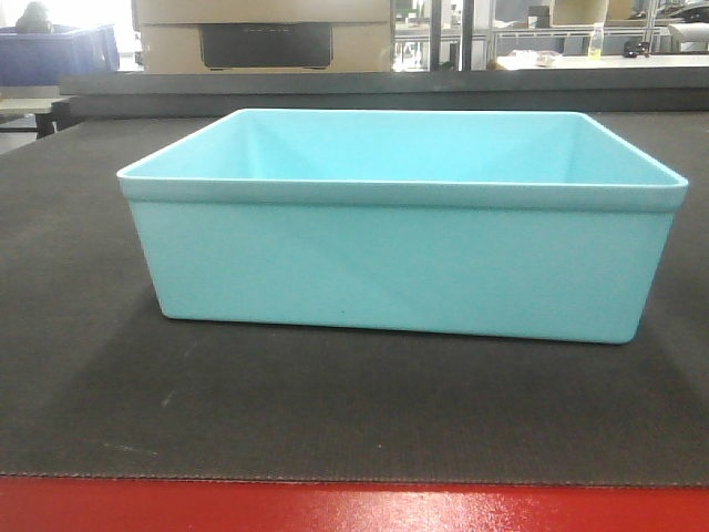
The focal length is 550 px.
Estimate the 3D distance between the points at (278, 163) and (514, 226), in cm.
30.4
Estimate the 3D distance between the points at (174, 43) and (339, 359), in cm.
93.7
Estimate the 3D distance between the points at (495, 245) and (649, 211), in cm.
8.0
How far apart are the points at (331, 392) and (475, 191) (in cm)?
13.4
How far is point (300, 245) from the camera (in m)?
0.33
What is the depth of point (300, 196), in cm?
30.8
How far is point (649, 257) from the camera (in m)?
0.30
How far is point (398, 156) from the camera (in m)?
0.52
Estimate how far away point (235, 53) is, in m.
1.05
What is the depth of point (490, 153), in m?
0.51
